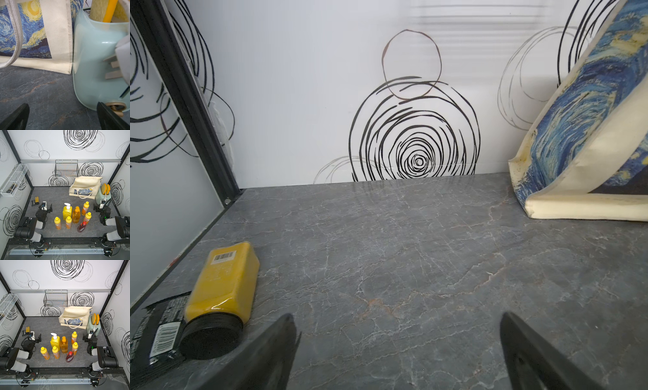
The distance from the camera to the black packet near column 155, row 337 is one hundred ninety-six millimetres.
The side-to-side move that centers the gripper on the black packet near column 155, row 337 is two hundred nineteen millimetres to the left.
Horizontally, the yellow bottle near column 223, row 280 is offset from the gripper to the left.
